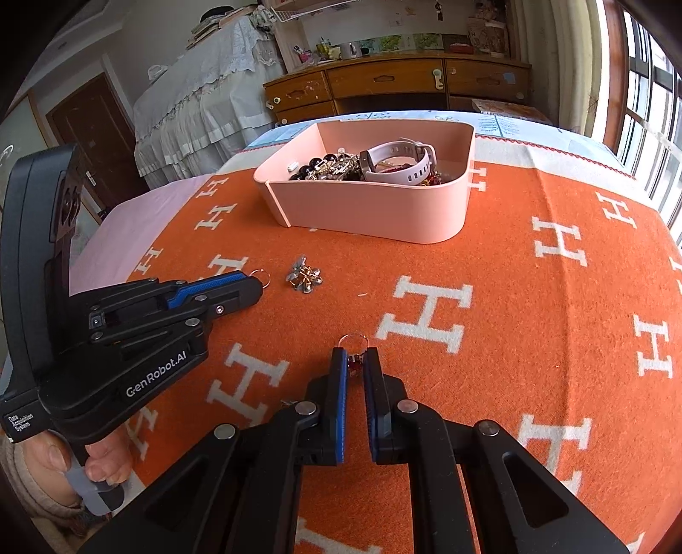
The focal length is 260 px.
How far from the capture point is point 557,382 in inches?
3.91

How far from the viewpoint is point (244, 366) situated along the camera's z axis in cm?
15.0

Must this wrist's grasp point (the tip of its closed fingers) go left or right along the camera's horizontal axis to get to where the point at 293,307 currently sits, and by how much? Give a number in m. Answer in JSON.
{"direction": "left", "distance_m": 0.040}

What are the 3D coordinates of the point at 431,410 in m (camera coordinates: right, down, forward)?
(0.024, 0.036, 0.071)

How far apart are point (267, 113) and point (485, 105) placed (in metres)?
1.084

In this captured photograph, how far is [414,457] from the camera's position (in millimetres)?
57

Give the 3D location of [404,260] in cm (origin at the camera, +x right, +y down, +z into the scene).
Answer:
(3.4, -2.1, 16.9)

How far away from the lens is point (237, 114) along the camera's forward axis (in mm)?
1006

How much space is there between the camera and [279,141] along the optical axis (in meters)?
0.392

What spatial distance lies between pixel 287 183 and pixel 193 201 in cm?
26.0

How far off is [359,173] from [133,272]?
33.2 cm

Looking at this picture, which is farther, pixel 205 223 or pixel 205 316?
pixel 205 223

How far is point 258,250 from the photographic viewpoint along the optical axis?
21.2 centimetres

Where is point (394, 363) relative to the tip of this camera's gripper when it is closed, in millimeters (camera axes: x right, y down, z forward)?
(21, 0, 2)

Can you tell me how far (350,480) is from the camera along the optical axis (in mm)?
100

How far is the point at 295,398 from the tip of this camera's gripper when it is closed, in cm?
3.8

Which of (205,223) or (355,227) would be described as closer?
(355,227)

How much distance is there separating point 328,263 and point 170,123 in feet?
6.204

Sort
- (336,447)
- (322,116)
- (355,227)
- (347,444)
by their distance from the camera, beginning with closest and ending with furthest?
(336,447) → (347,444) → (355,227) → (322,116)

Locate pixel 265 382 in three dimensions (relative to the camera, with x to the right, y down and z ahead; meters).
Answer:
(-0.050, 0.052, 0.140)

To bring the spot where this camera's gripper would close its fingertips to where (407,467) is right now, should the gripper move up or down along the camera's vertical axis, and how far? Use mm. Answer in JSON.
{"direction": "down", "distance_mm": 43}

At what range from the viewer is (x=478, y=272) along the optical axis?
15.0cm

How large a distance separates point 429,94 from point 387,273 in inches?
41.67

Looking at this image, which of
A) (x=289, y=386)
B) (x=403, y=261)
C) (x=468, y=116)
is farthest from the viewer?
(x=468, y=116)

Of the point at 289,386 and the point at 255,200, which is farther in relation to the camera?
the point at 255,200

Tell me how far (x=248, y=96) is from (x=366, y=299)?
1424mm

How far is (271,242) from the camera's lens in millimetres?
214
